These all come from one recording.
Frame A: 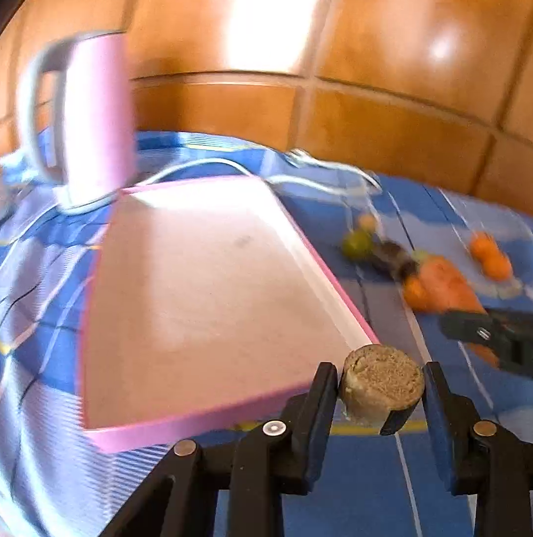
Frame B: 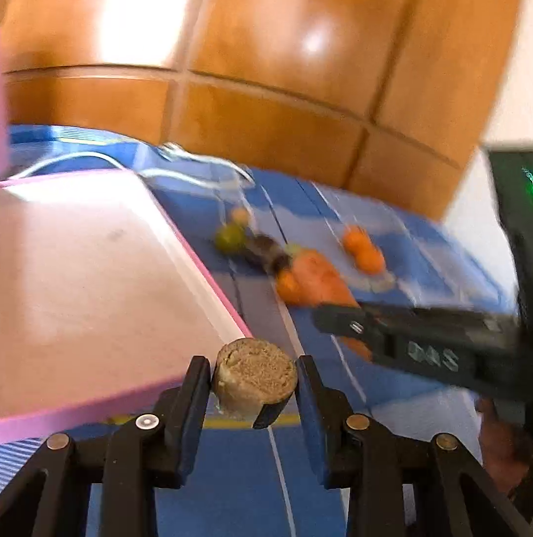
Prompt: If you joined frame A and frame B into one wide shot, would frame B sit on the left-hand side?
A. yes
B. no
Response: B

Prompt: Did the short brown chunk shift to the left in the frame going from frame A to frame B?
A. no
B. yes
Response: B

